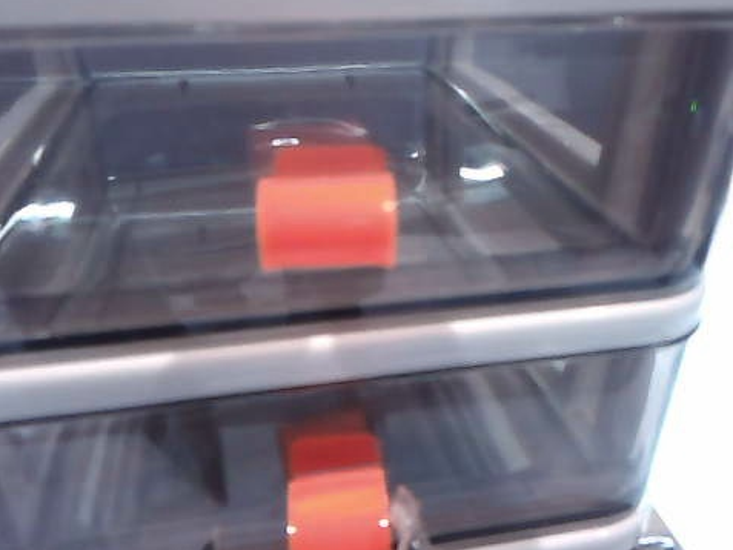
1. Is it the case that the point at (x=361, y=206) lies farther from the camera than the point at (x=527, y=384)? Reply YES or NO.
NO
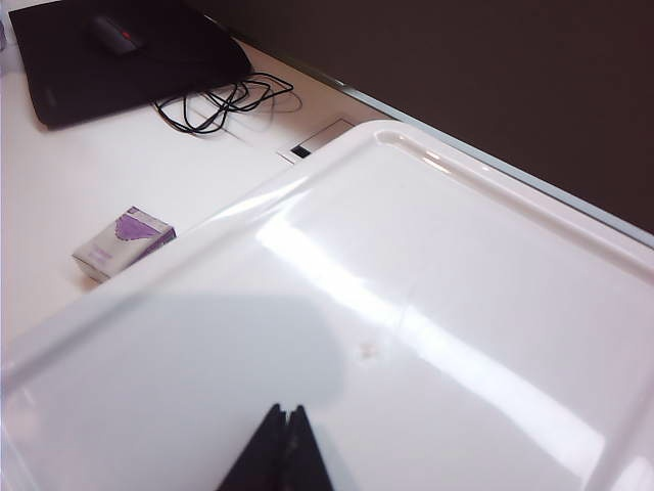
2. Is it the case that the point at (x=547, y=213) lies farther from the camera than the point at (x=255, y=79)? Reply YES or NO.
NO
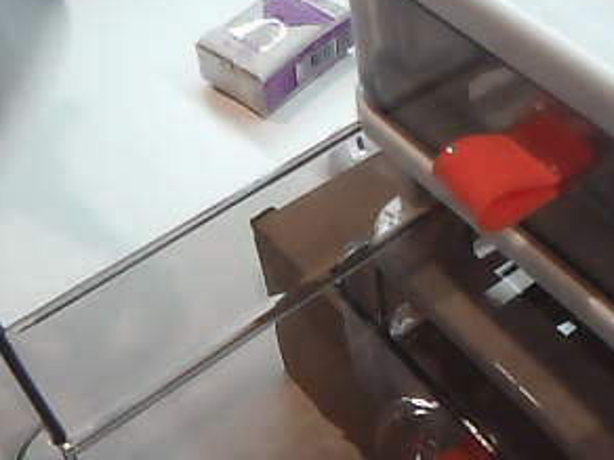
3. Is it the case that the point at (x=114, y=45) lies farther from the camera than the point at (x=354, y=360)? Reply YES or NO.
YES
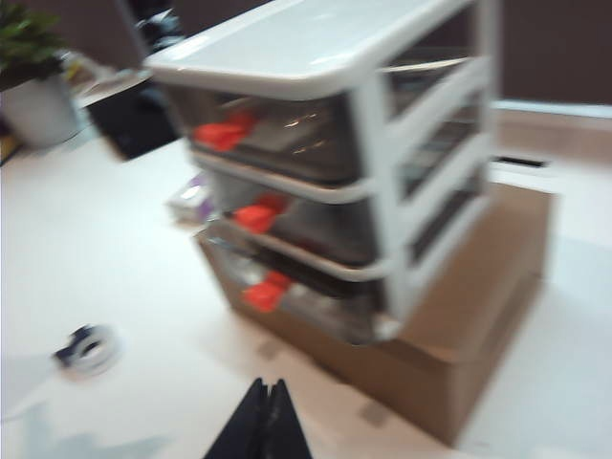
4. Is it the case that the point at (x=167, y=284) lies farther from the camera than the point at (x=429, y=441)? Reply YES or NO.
YES
